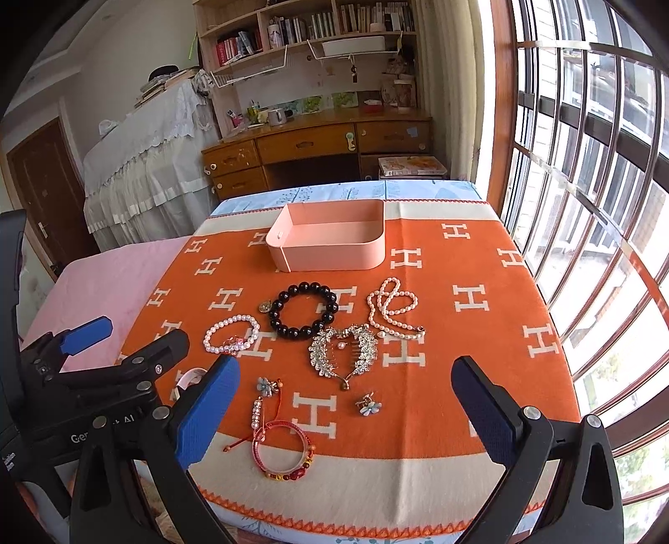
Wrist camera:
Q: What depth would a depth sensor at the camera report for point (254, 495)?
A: 208 mm
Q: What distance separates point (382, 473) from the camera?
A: 220 mm
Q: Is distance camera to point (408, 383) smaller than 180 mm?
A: no
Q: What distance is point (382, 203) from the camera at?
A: 503 mm
